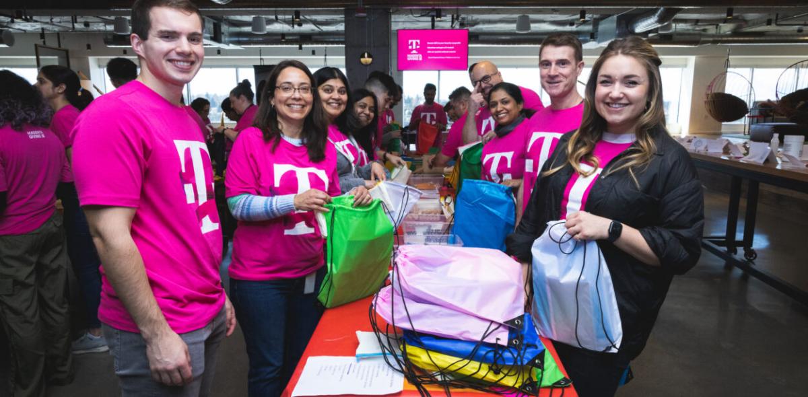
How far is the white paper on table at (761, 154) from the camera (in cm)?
432.4
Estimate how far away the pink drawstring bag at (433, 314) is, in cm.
114.6
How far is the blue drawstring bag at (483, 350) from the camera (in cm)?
111.6
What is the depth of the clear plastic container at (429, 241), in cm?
202.1
